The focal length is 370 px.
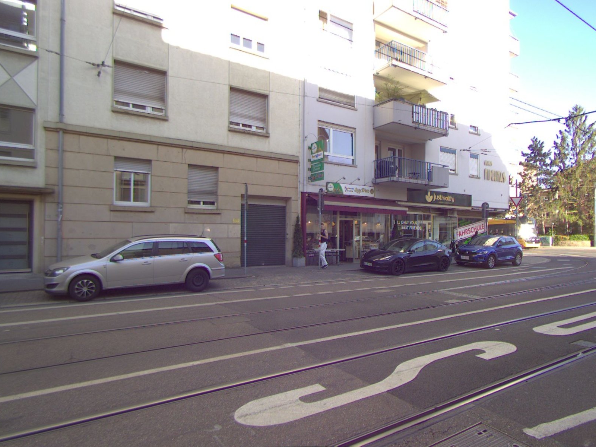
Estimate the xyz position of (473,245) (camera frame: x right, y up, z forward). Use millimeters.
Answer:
(8604, -1053, 17607)

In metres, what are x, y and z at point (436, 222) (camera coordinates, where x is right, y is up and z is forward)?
(9.32, 0.09, 24.36)

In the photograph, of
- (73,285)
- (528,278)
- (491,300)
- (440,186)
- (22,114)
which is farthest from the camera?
(440,186)

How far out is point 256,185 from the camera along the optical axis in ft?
51.1

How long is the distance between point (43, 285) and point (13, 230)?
4.34m

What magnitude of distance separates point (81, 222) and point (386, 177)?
1292 cm

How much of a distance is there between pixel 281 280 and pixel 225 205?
4.49m

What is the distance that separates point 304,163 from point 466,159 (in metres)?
12.5

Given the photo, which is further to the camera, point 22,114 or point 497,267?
point 497,267

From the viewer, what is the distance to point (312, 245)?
58.3ft

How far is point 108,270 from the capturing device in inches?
366

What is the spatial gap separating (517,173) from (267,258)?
68.0m

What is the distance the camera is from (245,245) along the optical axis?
1573cm

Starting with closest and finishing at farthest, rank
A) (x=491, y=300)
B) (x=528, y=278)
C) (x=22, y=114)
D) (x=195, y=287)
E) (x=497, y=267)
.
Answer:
(x=491, y=300) < (x=195, y=287) < (x=528, y=278) < (x=22, y=114) < (x=497, y=267)

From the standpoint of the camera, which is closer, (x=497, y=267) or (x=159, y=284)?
(x=159, y=284)

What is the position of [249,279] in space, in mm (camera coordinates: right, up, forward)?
(-1561, -1755, 11908)

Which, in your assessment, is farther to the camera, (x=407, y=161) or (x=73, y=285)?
(x=407, y=161)

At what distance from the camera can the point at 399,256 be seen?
14823 mm

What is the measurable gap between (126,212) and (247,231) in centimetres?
475

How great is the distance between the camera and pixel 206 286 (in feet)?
35.1

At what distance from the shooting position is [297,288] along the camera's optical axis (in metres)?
10.1

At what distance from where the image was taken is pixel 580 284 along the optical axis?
1006 centimetres

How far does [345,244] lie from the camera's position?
19.8 metres
